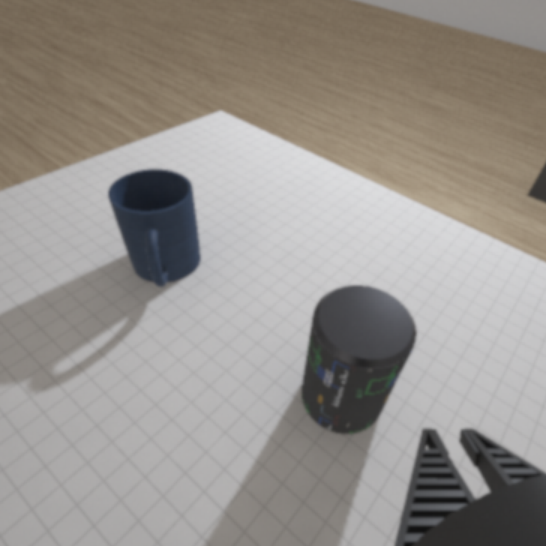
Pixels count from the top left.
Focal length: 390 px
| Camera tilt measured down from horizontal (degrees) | 45 deg |
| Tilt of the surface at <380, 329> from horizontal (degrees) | 0 deg |
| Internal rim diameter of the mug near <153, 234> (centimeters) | 7 cm |
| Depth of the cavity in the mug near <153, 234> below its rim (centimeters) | 9 cm |
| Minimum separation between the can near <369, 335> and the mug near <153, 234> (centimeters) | 16 cm |
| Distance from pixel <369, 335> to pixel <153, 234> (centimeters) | 22 cm |
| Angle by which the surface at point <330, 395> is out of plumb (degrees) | 0 deg |
